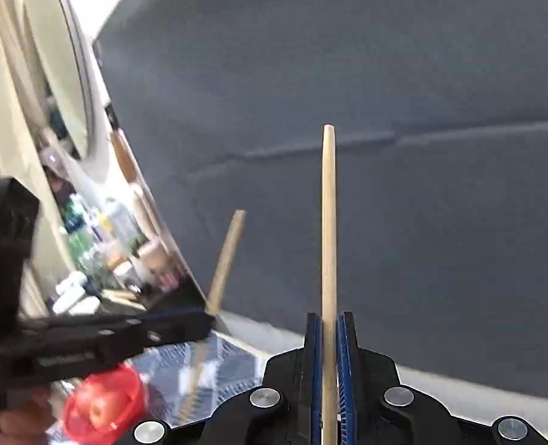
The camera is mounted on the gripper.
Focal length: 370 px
The segment joining the surface at x=62, y=209 and the surface at x=516, y=351 has a length of 136 centimetres.
From where the picture was taken, the surface at x=516, y=351 is about 30 centimetres away.
The surface at x=214, y=16 is at a depth of 36 centimetres.
Relative to the camera, the surface at x=80, y=7 sits at a depth of 61 centimetres.
